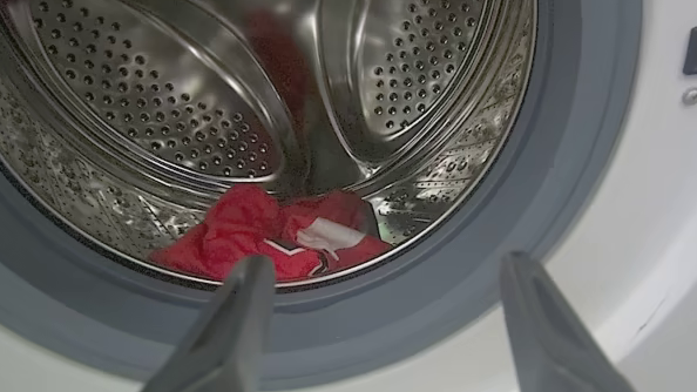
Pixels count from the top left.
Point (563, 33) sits 27 centimeters from the camera.
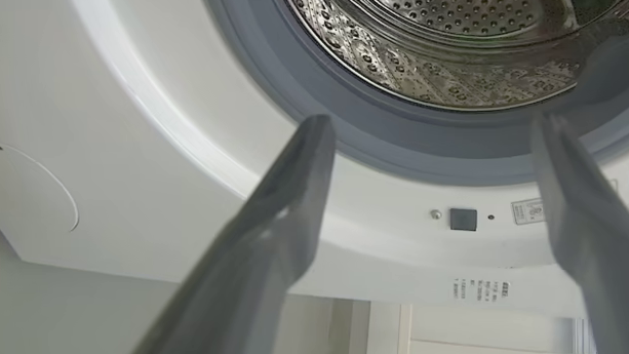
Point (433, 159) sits 38 centimeters from the camera.
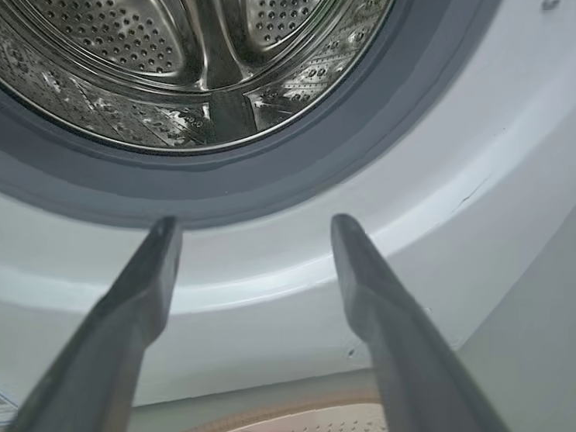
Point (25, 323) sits 29 centimeters from the camera.
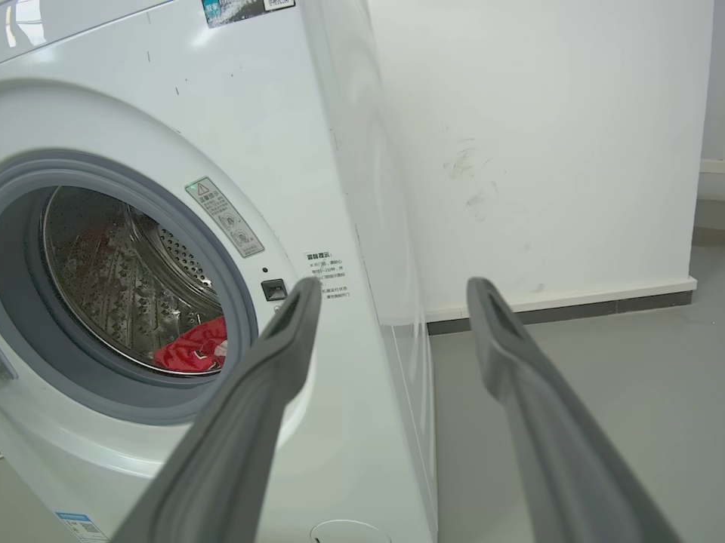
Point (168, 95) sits 29 centimeters from the camera.
